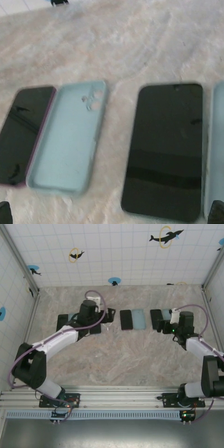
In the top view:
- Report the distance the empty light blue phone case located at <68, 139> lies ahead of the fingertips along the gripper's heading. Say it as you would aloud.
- Seventeen centimetres
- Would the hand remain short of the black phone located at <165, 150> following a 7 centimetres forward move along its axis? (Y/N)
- Y
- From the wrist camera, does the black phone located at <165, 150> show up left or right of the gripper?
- Right
